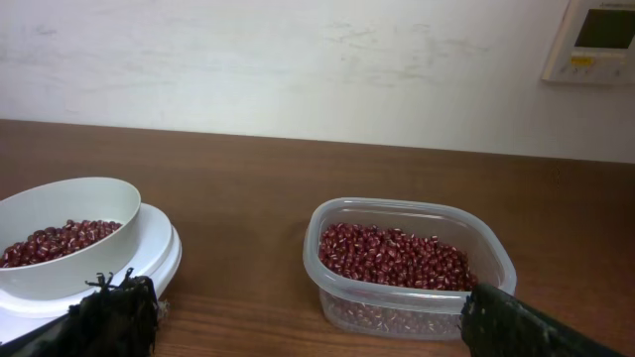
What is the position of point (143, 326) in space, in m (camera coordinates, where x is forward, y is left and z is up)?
(0.087, 0.047, -0.040)

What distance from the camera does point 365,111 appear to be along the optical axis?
59.4cm

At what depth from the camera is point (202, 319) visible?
10.93 inches

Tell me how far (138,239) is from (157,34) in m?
0.421

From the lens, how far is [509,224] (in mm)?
417

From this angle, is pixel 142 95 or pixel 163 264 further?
pixel 142 95

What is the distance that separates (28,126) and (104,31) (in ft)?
0.854

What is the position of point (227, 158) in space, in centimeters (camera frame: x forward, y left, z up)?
(54.8, 14.8, 3.4)

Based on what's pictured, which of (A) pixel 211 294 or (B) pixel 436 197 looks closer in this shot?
(A) pixel 211 294

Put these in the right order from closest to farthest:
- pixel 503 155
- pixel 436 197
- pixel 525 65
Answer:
pixel 436 197 < pixel 525 65 < pixel 503 155

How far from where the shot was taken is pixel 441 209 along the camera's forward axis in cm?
30.4

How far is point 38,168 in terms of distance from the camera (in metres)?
0.489

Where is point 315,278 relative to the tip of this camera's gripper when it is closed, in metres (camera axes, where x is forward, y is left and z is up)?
(0.139, 0.000, -0.038)

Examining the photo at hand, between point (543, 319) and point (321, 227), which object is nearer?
point (543, 319)

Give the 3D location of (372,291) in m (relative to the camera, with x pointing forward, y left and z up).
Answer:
(0.221, -0.040, -0.078)

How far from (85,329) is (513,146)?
0.687 metres

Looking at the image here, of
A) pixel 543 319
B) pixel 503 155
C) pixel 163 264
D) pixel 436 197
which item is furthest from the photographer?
pixel 503 155

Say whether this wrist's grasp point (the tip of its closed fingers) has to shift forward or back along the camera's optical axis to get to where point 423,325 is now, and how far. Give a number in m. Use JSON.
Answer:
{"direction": "forward", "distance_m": 0.155}

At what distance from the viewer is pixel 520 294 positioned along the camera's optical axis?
31.7 centimetres

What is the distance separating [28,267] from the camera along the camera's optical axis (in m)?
0.208

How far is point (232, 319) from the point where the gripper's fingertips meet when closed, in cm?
21.6

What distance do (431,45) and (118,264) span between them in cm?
52.9

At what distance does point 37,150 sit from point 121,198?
1.244 feet

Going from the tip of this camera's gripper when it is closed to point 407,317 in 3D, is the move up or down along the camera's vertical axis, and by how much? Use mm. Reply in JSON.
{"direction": "down", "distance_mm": 71}

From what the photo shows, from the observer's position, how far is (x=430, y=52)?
1.754 ft

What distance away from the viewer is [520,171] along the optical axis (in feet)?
1.817

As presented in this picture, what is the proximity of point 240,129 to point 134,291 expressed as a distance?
0.570 metres
